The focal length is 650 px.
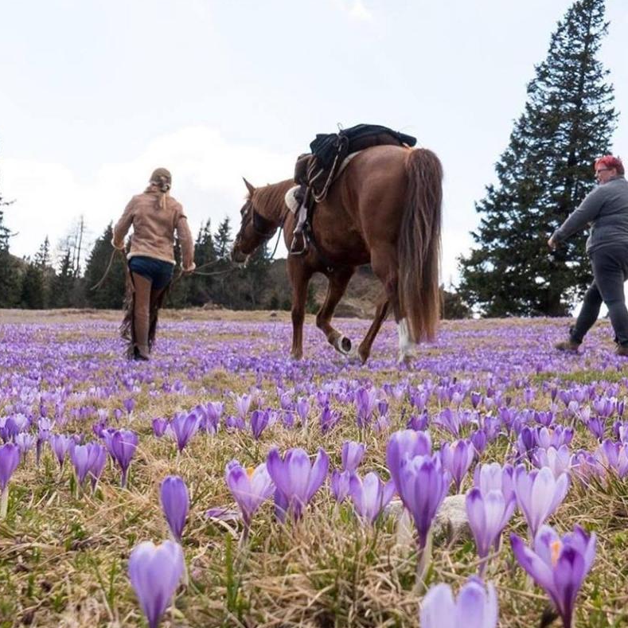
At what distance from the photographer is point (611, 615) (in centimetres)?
124

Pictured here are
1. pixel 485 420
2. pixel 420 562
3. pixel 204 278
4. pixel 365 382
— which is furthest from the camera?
pixel 204 278

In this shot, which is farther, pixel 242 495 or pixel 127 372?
pixel 127 372

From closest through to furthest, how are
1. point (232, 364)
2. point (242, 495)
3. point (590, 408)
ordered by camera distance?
1. point (242, 495)
2. point (590, 408)
3. point (232, 364)

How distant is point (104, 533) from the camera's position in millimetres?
1753

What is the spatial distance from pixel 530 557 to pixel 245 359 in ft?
26.1

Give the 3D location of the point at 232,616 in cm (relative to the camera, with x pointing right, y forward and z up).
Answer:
(-14, 114, -52)

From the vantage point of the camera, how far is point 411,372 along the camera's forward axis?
22.2ft

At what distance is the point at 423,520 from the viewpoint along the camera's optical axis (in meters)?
1.21

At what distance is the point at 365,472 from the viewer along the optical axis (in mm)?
2483

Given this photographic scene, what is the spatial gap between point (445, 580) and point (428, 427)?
198cm

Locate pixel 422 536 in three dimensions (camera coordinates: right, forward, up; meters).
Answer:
(0.20, 1.20, -0.41)

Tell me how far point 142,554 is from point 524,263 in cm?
3823

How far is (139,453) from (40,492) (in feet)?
1.60

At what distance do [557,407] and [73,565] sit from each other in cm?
294

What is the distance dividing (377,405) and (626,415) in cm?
144

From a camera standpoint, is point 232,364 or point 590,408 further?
point 232,364

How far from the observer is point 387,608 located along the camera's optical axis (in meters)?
1.15

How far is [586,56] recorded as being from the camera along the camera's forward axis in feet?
132

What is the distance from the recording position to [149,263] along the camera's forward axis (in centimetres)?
932

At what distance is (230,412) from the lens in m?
3.98

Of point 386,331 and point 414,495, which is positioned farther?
point 386,331

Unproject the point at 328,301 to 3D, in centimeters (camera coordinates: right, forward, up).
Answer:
(21, 955, 19)
